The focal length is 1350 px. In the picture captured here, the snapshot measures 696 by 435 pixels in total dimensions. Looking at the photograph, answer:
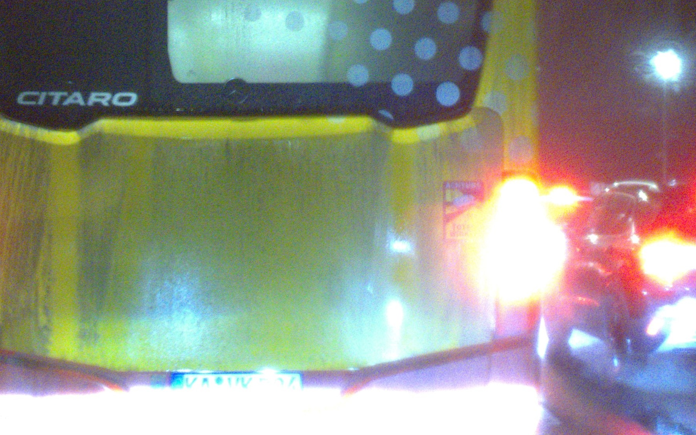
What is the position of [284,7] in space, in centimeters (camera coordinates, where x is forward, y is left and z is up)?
(537, 25, 83)

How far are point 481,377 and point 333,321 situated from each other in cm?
64

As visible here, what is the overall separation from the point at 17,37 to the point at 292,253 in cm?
139

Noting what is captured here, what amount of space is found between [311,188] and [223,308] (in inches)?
23.3

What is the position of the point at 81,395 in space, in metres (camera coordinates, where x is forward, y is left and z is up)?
(5.38, 1.06, -0.70)

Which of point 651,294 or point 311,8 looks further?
point 651,294

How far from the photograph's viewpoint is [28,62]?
17.5ft

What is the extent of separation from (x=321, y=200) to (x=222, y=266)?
47cm

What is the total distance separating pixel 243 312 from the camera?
5364 mm

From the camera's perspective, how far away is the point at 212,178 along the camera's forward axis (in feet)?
17.6

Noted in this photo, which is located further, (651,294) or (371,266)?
(651,294)

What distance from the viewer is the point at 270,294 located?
5361 millimetres

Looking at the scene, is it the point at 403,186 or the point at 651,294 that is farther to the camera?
the point at 651,294

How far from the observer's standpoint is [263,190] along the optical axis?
5.35 meters

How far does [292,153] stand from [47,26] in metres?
1.09

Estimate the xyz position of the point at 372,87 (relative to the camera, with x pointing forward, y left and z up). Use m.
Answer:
(5.36, -0.10, 0.51)

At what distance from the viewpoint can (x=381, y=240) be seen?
5.37 metres

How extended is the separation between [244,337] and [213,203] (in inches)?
21.4

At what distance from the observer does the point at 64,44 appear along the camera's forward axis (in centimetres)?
533

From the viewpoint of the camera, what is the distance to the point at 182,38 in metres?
5.32

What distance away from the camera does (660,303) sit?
10024 mm
